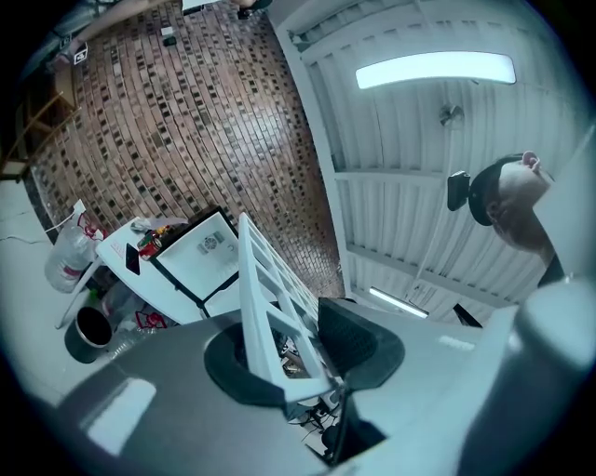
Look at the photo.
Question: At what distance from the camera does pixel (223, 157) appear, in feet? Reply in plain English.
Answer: From the lens, pixel (223, 157) is about 2.9 feet away.

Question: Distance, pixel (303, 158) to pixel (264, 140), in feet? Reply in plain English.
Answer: From pixel (303, 158) to pixel (264, 140) it is 1.5 feet.

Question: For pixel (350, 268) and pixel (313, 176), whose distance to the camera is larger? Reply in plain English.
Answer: Of the pair pixel (350, 268) and pixel (313, 176), the one farther out is pixel (350, 268).

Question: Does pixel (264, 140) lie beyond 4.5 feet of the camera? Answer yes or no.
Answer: No

